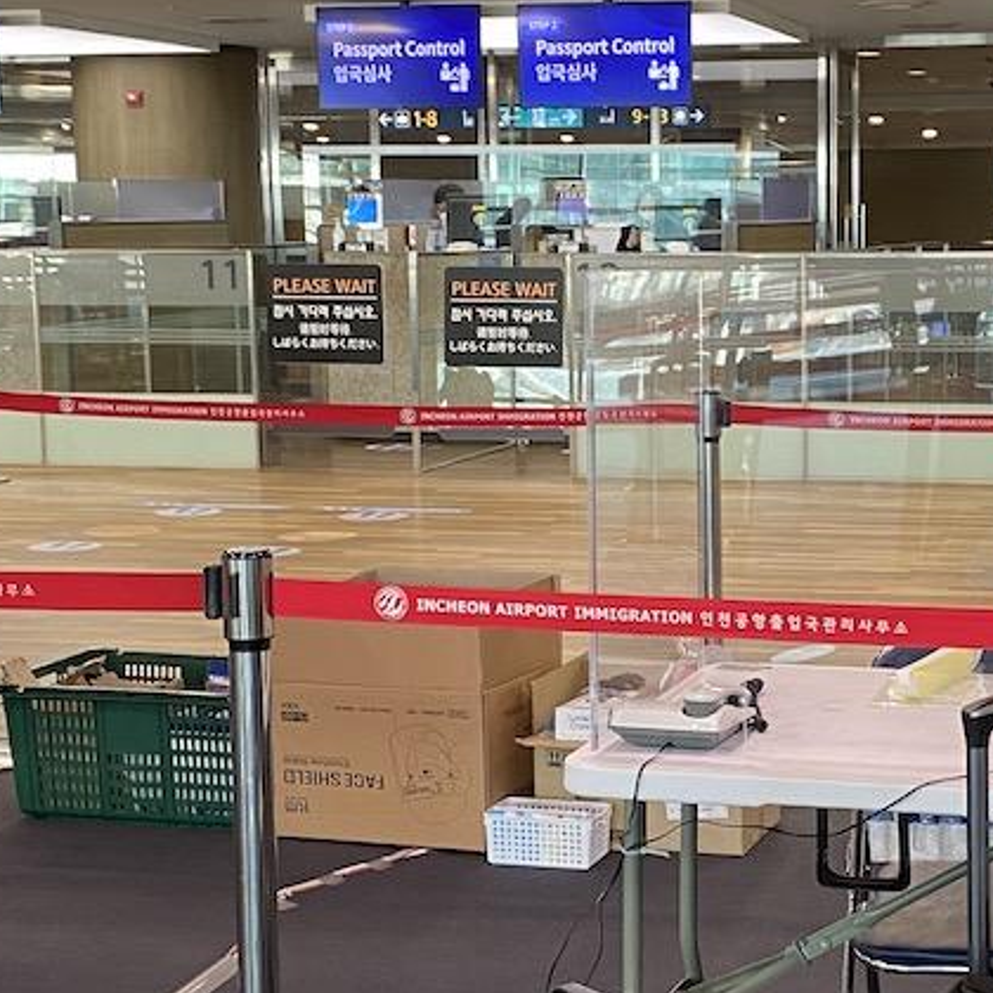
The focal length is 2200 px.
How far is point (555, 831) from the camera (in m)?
5.254
